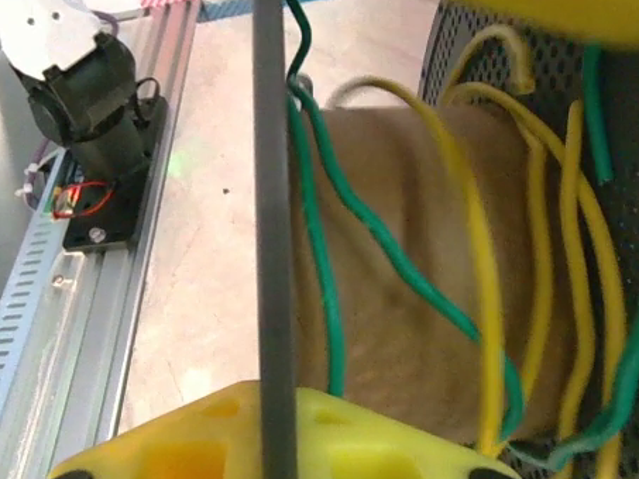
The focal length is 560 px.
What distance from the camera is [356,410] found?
0.270 feet

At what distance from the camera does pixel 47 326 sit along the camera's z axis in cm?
43.1

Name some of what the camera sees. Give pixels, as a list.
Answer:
- yellow cable [487,276]
- green cable [305,169]
- teal-green cable [392,254]

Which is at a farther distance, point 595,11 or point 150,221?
point 150,221

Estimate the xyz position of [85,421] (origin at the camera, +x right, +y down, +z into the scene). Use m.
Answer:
(-0.163, 0.127, 0.379)

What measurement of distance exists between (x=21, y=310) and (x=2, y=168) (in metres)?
0.203

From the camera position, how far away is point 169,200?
496mm

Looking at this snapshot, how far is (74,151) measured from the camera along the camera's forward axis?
475 millimetres

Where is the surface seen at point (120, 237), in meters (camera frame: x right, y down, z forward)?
(-0.171, -0.002, 0.465)

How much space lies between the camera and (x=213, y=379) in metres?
0.385

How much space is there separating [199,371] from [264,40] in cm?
35.5

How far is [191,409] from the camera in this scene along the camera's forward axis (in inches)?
3.19

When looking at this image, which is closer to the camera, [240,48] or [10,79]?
[240,48]

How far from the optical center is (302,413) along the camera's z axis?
8.1 cm

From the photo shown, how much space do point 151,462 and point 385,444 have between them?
1.18 inches

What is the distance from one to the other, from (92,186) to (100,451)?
0.478 meters

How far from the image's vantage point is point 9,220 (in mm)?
513

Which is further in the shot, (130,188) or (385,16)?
(385,16)
